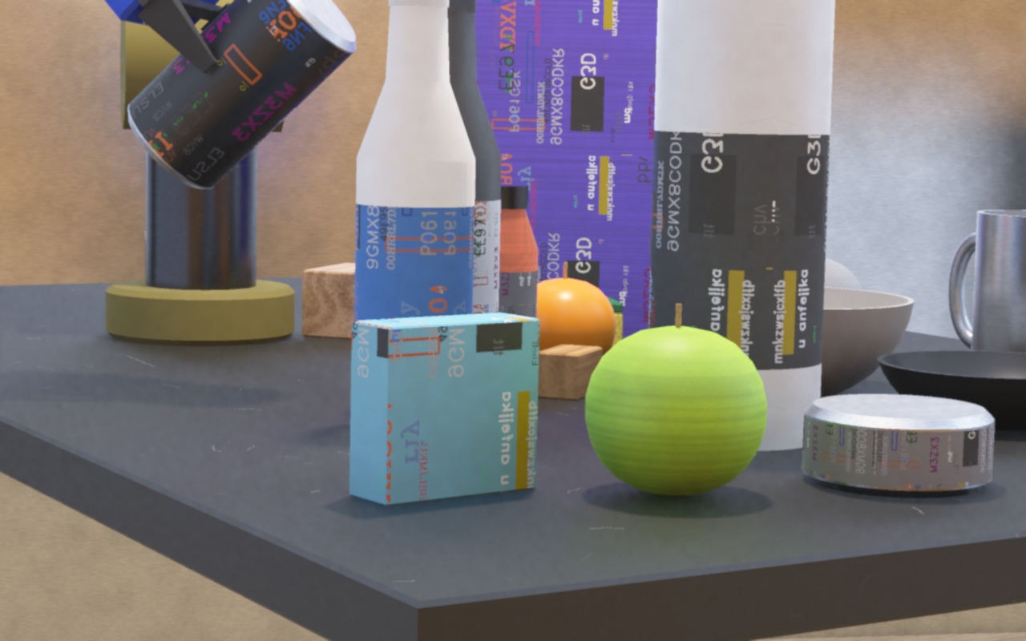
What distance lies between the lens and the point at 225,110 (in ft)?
3.88

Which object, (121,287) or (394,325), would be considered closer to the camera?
(394,325)

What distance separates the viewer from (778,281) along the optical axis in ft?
3.47

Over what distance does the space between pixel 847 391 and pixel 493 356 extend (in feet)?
1.36

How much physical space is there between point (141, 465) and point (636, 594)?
0.30 metres

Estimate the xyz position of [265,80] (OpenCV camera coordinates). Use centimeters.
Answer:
(-13.4, -13.0, 117.7)

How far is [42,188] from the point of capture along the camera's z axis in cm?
356.3

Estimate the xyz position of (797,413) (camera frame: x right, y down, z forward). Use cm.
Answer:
(14.1, 4.6, 107.2)

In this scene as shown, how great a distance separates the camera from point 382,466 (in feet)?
2.96

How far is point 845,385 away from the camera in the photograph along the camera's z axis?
124.6cm

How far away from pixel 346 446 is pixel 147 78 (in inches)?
18.40

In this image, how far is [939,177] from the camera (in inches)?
151.78

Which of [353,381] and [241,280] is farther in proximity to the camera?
[241,280]

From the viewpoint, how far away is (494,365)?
92.9 cm

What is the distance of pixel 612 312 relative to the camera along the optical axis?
4.346 ft

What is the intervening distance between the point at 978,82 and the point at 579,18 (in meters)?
2.50

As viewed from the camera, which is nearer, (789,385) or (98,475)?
(98,475)
